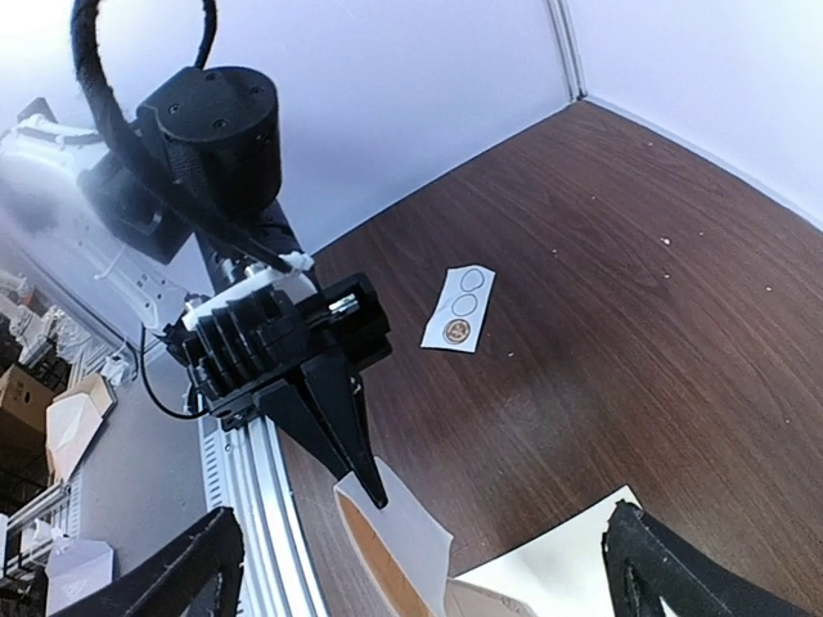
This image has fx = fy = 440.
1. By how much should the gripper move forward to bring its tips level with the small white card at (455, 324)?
approx. 39.1 centimetres
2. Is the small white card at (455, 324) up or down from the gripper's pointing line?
down
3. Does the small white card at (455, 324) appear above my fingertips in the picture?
yes
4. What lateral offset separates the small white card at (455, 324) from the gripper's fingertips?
4.1 centimetres right
